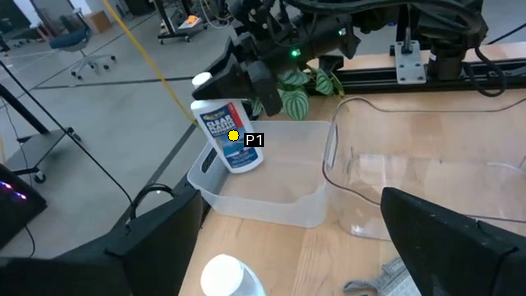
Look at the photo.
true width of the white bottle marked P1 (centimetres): 6.7
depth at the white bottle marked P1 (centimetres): 40.5
